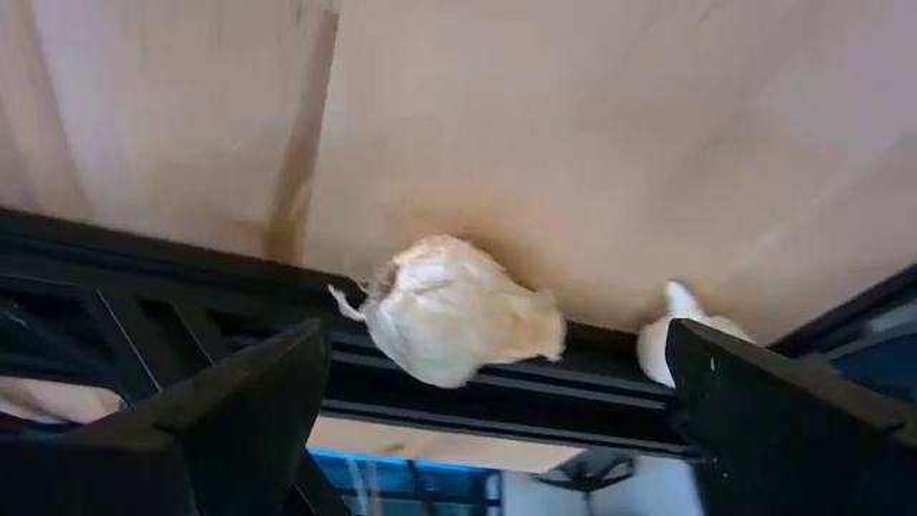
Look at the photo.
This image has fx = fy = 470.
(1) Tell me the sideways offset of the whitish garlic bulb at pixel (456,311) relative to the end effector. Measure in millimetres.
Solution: From here, 12 mm to the left.
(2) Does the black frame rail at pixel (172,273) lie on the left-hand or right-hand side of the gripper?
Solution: I'm going with left.
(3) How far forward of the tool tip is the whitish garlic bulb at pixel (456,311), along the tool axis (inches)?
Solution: Around 0.6 in to go.
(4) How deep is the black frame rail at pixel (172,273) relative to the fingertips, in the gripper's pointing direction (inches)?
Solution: I'd say 1.2 in.
